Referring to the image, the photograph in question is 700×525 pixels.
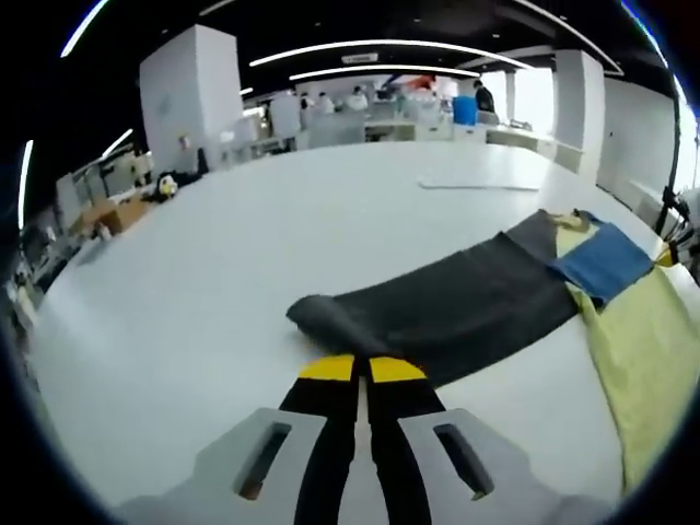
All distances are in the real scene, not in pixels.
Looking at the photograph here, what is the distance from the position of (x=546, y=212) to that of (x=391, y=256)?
0.29 m

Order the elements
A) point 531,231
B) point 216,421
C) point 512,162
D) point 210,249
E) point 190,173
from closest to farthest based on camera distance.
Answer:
point 216,421, point 531,231, point 210,249, point 512,162, point 190,173

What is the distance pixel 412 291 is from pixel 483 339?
74 millimetres

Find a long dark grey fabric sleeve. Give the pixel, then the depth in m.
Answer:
(448, 314), 0.169 m

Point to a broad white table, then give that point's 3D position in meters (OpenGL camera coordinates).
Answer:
(219, 263), at (-0.184, -0.007, -0.267)

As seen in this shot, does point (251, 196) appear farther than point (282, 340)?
Yes

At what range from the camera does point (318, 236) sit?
29.4 cm

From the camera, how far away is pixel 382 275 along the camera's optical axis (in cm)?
22.3

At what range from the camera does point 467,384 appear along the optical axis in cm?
12.5

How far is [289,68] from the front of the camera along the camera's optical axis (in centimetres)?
448.1

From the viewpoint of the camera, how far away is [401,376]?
0.295 ft

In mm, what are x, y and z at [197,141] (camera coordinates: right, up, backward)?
(-1703, 1217, -1779)

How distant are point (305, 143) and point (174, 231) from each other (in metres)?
1.89

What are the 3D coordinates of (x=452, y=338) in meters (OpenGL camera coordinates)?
(0.066, -0.058, -0.149)

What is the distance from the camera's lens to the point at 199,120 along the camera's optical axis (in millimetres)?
1663

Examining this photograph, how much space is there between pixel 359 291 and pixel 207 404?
0.16 metres

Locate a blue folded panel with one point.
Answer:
[602, 260]

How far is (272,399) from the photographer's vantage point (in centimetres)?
12.7

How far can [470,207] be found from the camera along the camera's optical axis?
332mm

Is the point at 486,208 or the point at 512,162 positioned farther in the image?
the point at 512,162
